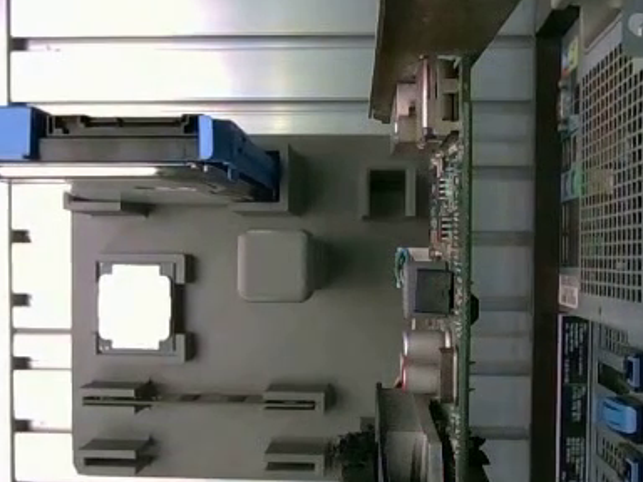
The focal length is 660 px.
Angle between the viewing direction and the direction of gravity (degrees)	10°
